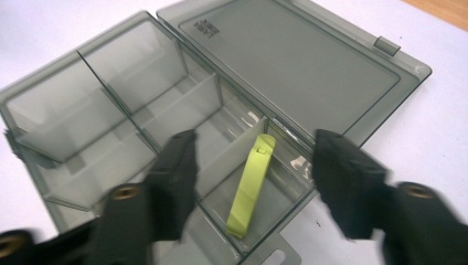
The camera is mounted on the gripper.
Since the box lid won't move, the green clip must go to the right in the image to meet it.
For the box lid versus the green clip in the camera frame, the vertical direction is up.
